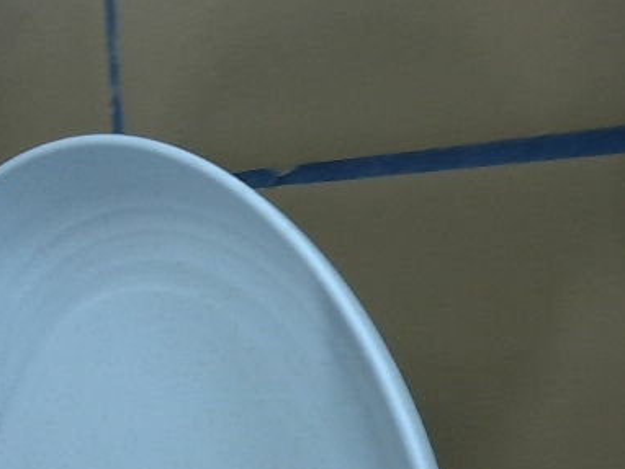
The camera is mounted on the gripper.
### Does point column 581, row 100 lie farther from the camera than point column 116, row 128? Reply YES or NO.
NO

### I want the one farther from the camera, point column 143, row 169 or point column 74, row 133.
point column 74, row 133

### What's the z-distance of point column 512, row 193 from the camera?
28.7 cm

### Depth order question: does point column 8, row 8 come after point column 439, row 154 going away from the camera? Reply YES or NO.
YES

